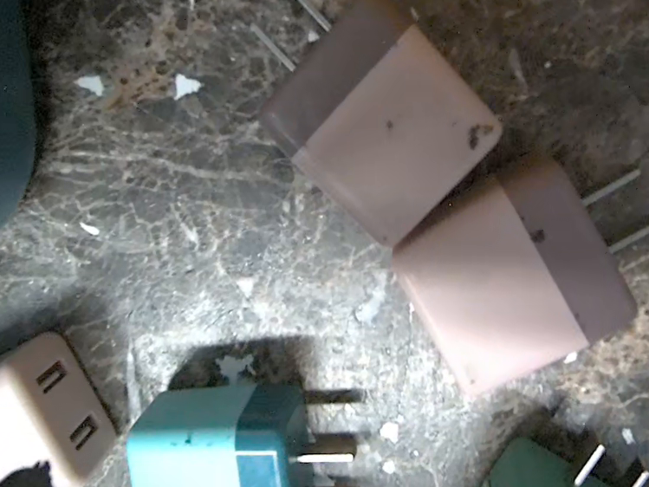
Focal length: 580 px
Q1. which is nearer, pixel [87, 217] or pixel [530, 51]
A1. Pixel [530, 51]

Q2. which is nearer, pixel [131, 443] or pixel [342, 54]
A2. Pixel [342, 54]

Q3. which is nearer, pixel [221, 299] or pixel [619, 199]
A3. Pixel [619, 199]

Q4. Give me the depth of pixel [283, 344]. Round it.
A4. Around 18cm

